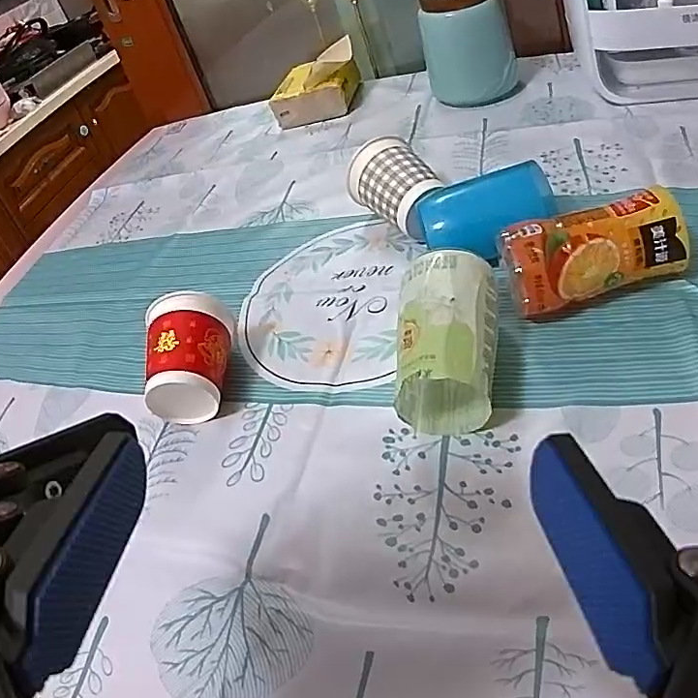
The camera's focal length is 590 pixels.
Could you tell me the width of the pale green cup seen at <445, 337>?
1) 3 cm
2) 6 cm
2)
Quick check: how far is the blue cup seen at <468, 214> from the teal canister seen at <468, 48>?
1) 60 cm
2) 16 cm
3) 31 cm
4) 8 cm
3)
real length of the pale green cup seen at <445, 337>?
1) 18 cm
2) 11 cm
2)
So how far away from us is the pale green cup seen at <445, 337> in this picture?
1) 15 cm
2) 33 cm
2)
